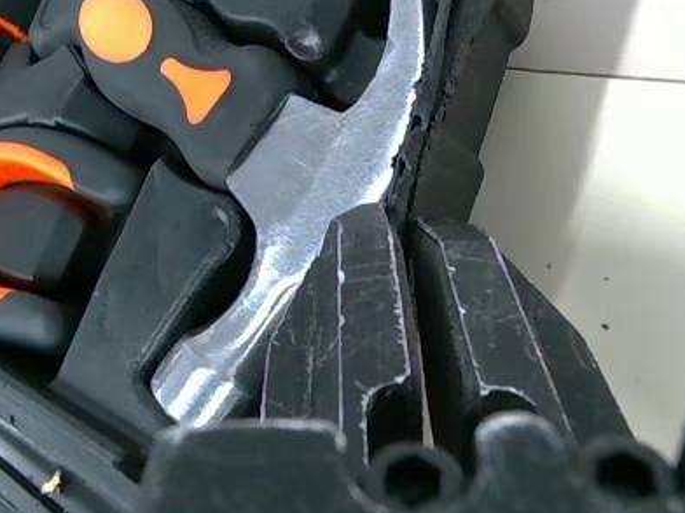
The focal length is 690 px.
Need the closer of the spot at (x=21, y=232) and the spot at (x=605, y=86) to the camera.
The spot at (x=605, y=86)
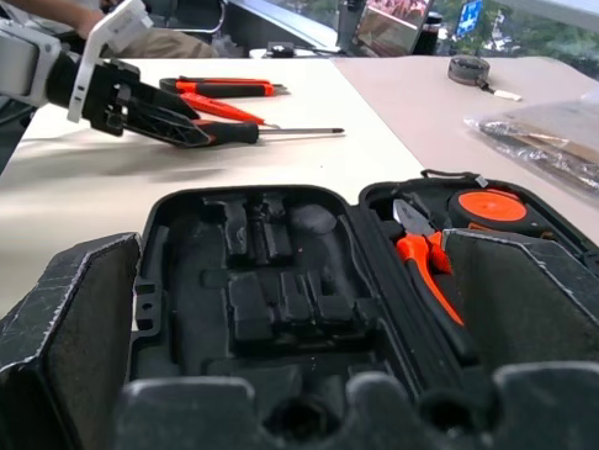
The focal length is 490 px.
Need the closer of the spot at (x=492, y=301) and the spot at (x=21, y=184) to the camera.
The spot at (x=492, y=301)
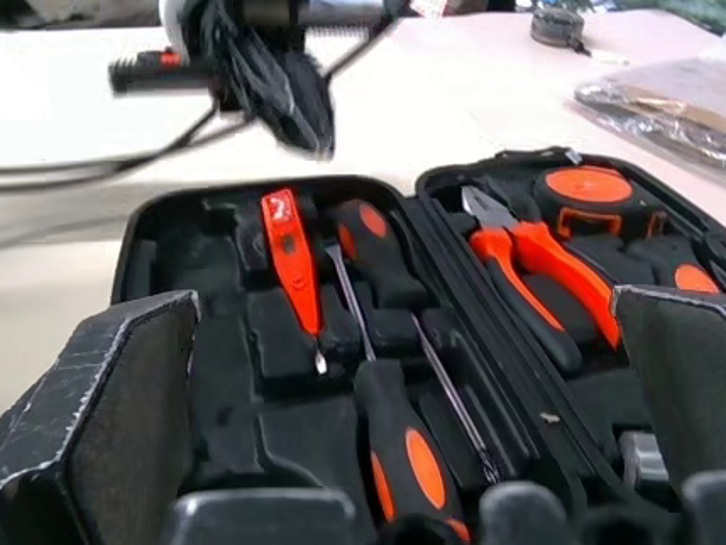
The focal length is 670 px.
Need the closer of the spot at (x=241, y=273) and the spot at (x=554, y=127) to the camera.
The spot at (x=241, y=273)
